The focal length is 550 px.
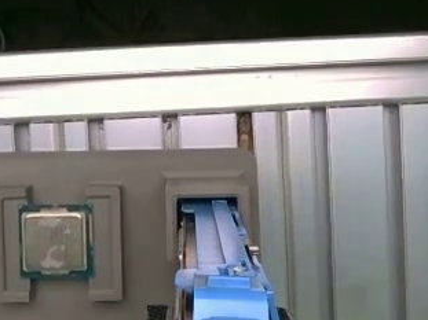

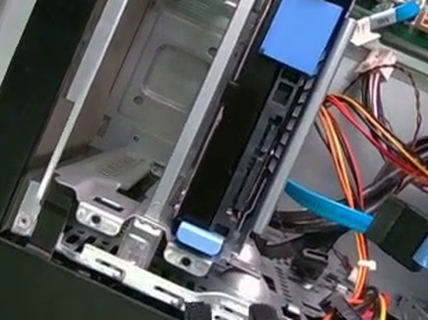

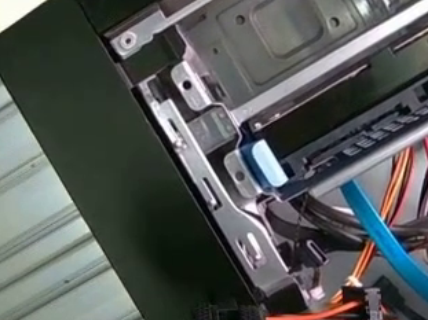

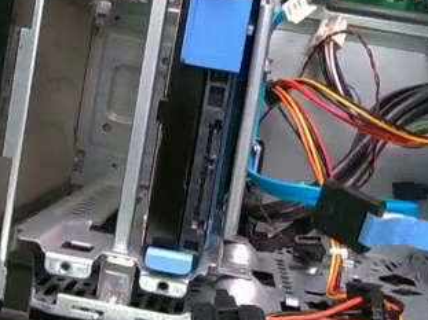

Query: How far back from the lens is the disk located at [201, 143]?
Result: The camera's distance to the disk located at [201, 143] comes out to 7.8 inches.
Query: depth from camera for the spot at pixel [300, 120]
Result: The distance between the lens and the spot at pixel [300, 120] is 11.0 inches.
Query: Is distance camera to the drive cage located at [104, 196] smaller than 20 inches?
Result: yes
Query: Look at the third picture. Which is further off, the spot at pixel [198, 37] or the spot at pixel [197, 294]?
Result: Seen from the camera, of the spot at pixel [198, 37] and the spot at pixel [197, 294] the further one is the spot at pixel [198, 37].
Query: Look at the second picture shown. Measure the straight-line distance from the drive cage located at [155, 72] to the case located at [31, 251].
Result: As the crow flies, the drive cage located at [155, 72] to the case located at [31, 251] is 7.3 inches.
